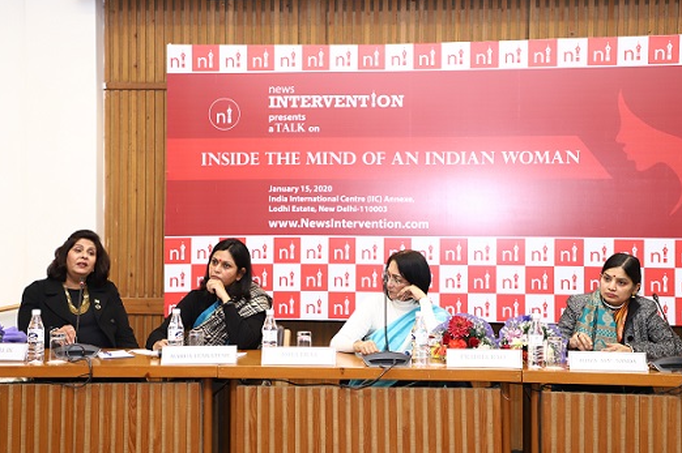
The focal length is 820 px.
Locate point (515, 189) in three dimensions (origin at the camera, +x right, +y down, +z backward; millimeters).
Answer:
(997, -209, -4655)

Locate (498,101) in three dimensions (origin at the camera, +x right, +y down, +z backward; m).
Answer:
(0.90, -0.72, -4.65)

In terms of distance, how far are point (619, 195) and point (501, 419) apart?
2125 mm

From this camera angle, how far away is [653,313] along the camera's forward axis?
134 inches

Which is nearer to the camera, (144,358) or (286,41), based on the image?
(144,358)

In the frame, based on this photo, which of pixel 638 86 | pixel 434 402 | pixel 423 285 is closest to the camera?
pixel 434 402

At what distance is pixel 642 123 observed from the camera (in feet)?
14.9

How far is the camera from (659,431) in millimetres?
2764

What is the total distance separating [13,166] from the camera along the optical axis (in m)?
5.10

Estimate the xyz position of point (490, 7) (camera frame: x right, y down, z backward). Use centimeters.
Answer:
(88, -130, -481)

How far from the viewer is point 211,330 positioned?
362 cm

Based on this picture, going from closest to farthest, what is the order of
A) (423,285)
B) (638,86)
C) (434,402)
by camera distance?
1. (434,402)
2. (423,285)
3. (638,86)

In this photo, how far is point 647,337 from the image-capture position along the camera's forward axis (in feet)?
11.1

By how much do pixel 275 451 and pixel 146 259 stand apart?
2385mm

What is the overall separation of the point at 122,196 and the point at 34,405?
226 centimetres

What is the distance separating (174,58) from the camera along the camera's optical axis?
4835 millimetres

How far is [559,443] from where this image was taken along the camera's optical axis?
2.81m

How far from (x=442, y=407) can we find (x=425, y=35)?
264 cm

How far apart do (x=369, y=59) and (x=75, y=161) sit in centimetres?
189

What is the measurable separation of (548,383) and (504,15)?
2.68 m

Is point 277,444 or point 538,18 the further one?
point 538,18

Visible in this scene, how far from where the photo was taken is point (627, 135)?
4.54m

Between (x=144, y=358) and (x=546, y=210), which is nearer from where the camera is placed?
(x=144, y=358)
